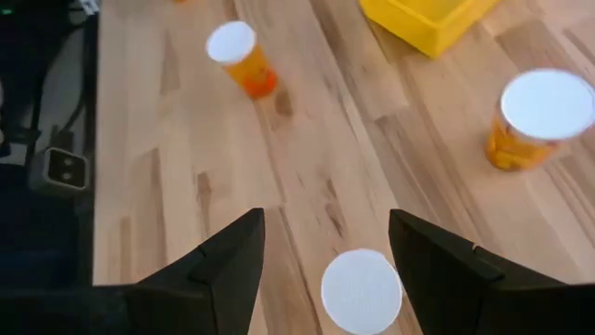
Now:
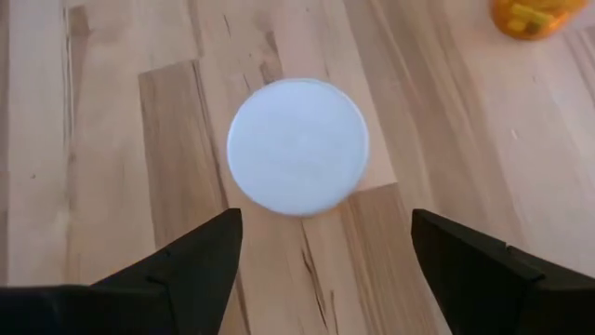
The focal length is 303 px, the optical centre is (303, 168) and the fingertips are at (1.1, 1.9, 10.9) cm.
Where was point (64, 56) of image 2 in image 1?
[197, 208]
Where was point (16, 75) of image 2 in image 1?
[169, 224]
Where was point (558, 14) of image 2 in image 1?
[529, 159]
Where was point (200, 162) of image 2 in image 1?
[293, 279]
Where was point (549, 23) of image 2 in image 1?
[526, 162]
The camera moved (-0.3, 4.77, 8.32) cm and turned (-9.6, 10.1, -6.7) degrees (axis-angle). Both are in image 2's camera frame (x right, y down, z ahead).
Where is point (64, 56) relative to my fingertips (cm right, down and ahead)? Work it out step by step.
In image 1: (197, 208)
Lens distortion: small
Corrected for the turn = (197, 208) rotated by (9.6, -10.1, 6.7) degrees = (132, 141)
Disparity in y = 141 − 56 = 85 px
Pixels from centre = 141 − 168 = -27 px
Depth = (focal length × move down − pixels from centre × move ahead) ÷ disparity = (303 × 4.77 − (-27) × 8.32) ÷ 85 = (1445.31 − (-224.64)) ÷ 85 = 1669.95 ÷ 85 = 19.6 cm
Right of the camera ≈ -15.6 cm
Down from the camera ≈ -7.3 cm
From the fingertips = (right, down, depth) − fingertips = (-15.6, -7.3, 19.6) − (1.1, 1.9, 10.9) = (-16.7, -9.2, 8.7) cm
Would closing now pinch that exact spot? no
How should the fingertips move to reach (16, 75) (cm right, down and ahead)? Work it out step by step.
In image 1: (169, 224)
Lens distortion: small
Corrected for the turn = (169, 224) rotated by (9.6, -10.1, 6.7) degrees = (98, 155)
Disparity in x = 98 − 16 = 82 px
Pixels from centre = 98 − 303 = -205 px
Depth = (focal length × move right − pixels from centre × move ahead) ÷ disparity = (303 × (-0.3) − (-205) × 8.32) ÷ 82 = (-90.9 − (-1705.6)) ÷ 82 = 1614.7 ÷ 82 = 19.7 cm
Right of the camera ≈ -18.9 cm
Down from the camera ≈ -6.1 cm
From the fingertips = (right, down, depth) − fingertips = (-18.9, -6.1, 19.7) − (1.1, 1.9, 10.9) = (-20.0, -8.0, 8.8) cm
Would closing now pinch that exact spot? no
